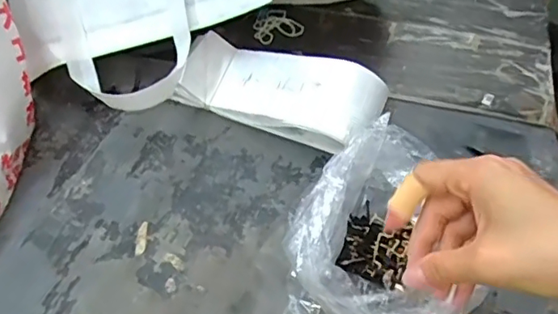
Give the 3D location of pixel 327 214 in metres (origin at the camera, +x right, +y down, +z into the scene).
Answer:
(0.031, 0.037, 0.351)

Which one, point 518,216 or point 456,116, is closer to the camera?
point 518,216

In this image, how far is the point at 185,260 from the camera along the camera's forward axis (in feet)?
1.37

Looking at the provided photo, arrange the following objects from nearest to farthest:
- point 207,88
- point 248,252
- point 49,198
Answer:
point 248,252, point 49,198, point 207,88

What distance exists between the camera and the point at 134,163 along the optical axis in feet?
1.60

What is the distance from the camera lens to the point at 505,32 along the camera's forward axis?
1.961 feet

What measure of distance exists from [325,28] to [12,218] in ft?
1.24

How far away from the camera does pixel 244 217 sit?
446 mm

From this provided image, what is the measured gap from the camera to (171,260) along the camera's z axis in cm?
42.1

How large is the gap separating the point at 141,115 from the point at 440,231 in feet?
1.02

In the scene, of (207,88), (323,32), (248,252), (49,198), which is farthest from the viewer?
(323,32)

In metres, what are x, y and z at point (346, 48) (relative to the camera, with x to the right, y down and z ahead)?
(0.075, -0.120, 0.600)

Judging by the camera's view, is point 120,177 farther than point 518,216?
Yes

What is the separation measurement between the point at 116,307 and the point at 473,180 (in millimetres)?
262

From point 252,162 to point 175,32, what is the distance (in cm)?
14.2

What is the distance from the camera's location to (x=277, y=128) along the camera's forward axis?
48.8 centimetres

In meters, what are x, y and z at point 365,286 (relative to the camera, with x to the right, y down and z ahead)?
(0.060, 0.089, 0.373)

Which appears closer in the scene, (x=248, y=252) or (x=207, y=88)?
(x=248, y=252)

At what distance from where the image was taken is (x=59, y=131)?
0.52m

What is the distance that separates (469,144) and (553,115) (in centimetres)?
8.6

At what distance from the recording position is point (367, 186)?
44.9cm

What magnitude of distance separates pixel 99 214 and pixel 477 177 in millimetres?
303

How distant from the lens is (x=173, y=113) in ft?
1.73
